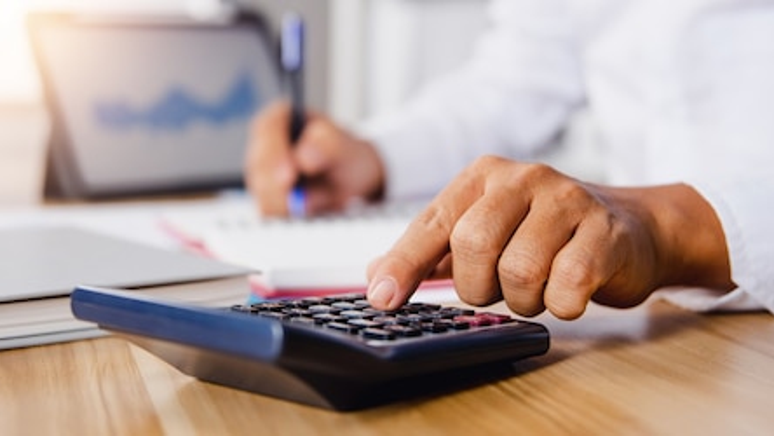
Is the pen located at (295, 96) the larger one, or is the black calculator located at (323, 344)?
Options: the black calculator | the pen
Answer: the black calculator
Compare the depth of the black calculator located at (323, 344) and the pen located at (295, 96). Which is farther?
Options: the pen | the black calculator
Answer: the pen
